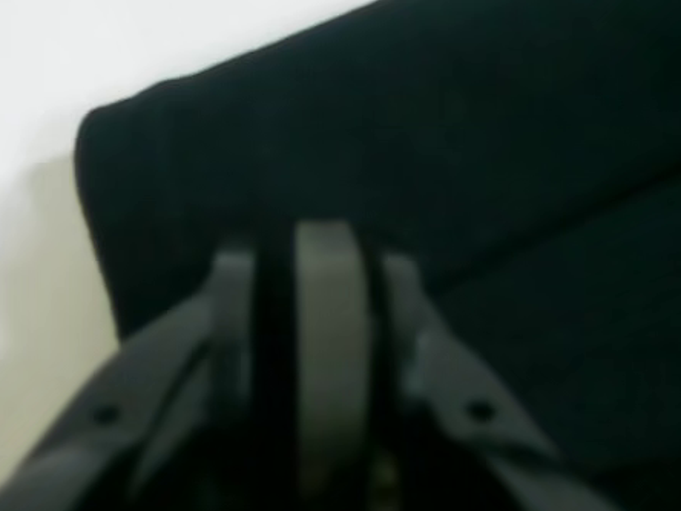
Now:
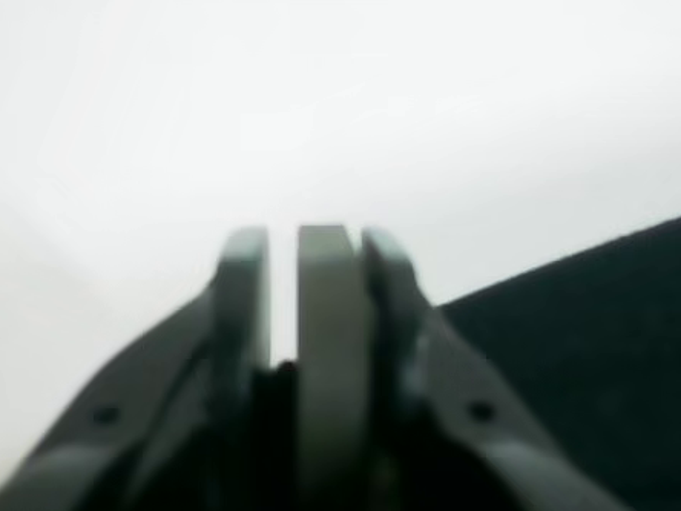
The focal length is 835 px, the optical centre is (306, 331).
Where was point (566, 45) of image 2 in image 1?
out of view
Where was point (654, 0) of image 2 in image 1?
out of view
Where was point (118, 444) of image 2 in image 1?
on the gripper
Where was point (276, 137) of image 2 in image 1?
out of view
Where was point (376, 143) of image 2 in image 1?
out of view
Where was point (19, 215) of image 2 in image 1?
out of view
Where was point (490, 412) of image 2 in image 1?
on the gripper
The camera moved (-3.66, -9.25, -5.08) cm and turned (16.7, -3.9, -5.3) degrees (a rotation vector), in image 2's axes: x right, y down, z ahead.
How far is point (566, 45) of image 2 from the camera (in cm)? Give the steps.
Match in image 1: out of view, so can't triangulate
Depth ~ 25.6 cm
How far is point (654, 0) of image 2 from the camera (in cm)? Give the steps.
Match in image 1: out of view, so can't triangulate
Depth ~ 24.9 cm
